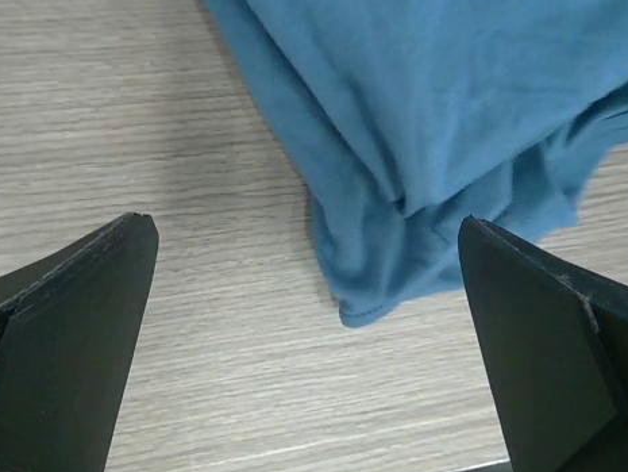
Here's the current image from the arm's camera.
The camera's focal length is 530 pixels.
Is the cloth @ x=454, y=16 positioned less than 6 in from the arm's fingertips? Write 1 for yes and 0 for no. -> 1
